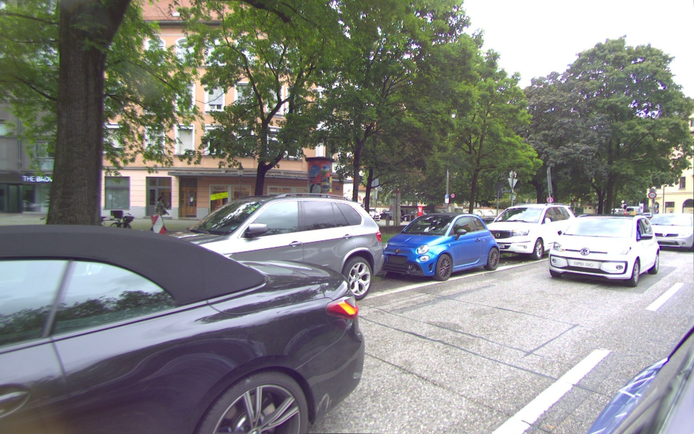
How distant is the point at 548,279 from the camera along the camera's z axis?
790cm

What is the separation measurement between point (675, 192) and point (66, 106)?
302ft

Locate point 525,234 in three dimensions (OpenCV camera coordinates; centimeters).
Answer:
(574, 66, 1124)

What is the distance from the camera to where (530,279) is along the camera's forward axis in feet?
26.1

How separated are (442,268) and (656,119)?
3175cm

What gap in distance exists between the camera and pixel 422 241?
7.96 metres

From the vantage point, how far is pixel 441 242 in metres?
7.94

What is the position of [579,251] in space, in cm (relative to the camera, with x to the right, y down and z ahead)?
(515, 80, 779)

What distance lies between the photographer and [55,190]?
321 inches

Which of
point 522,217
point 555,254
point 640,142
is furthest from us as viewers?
point 640,142

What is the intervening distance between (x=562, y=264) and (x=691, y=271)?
415cm

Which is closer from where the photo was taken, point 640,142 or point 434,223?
point 434,223

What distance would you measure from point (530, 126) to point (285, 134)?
2588 cm

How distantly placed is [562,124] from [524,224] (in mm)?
23088

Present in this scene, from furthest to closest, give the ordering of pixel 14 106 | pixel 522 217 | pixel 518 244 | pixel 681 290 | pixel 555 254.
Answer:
1. pixel 14 106
2. pixel 522 217
3. pixel 518 244
4. pixel 555 254
5. pixel 681 290

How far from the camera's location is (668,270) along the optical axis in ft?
29.8

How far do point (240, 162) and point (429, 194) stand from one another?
30.0 meters

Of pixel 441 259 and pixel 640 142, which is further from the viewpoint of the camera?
pixel 640 142

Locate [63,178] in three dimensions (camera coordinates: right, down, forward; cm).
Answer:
(-636, -74, 818)

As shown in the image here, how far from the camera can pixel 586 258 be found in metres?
7.65

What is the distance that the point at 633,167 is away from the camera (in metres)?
29.6

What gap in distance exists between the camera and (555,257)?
8.20 metres
